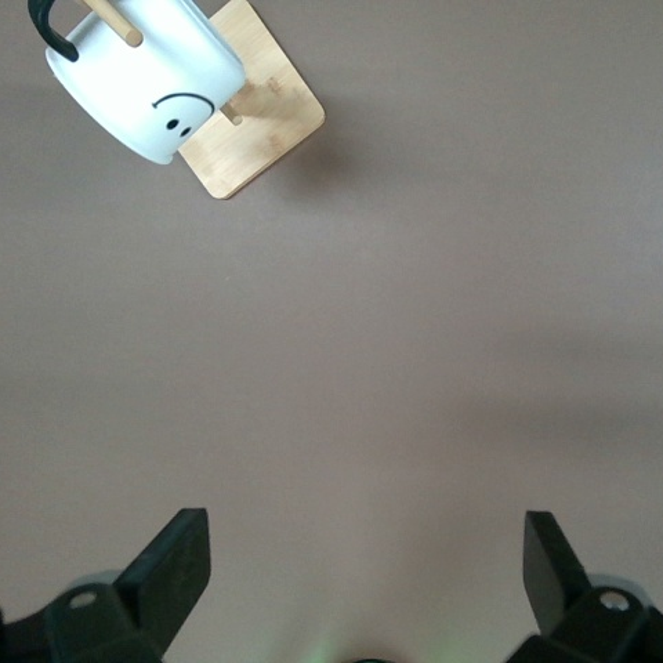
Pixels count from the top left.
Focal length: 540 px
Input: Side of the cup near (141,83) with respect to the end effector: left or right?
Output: Left
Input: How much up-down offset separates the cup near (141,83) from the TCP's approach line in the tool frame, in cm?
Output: 19 cm up
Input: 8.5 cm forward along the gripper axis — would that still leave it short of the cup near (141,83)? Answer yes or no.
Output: Yes
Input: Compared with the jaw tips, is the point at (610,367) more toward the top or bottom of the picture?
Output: Top
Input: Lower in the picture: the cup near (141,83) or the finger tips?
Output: The finger tips
